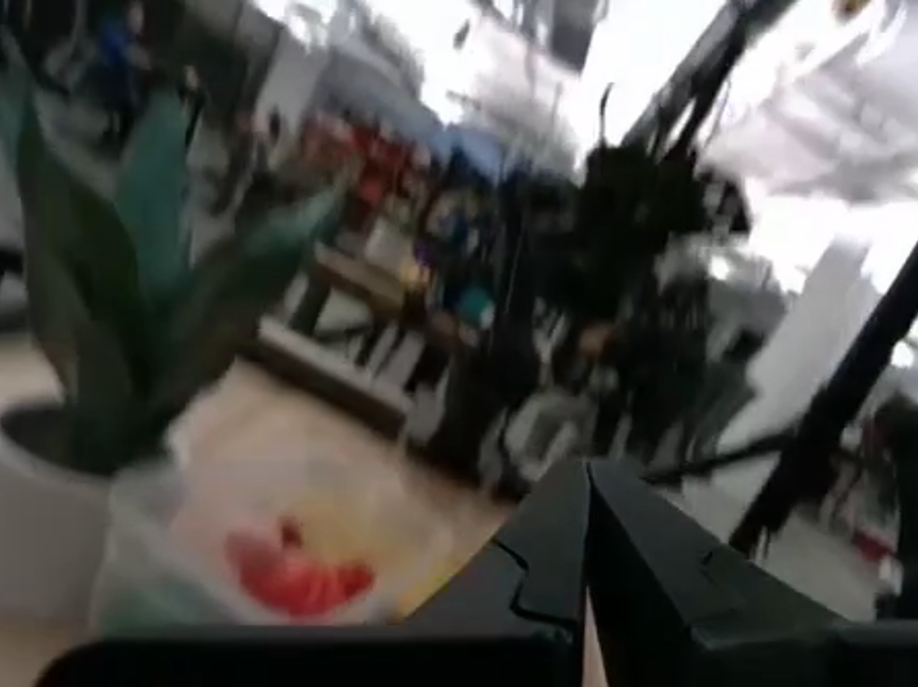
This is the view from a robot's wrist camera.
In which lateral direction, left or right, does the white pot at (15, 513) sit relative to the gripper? Left
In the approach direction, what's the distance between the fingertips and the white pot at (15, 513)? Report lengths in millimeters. 157 mm
